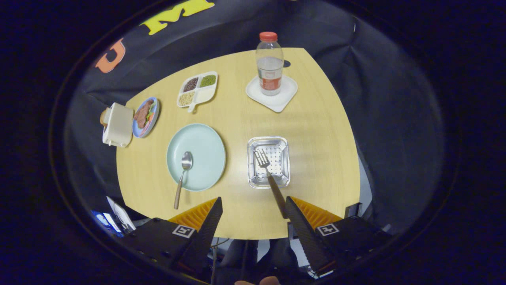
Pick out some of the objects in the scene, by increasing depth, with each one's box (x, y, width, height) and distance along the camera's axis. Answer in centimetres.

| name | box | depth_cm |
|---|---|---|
| plastic bottle | [256, 32, 28, 64] | 20.3 |
| light blue round plate | [166, 124, 60, 67] | 33.7 |
| white divided dish | [245, 75, 53, 38] | 33.9 |
| white divided dish | [176, 71, 42, 42] | 37.4 |

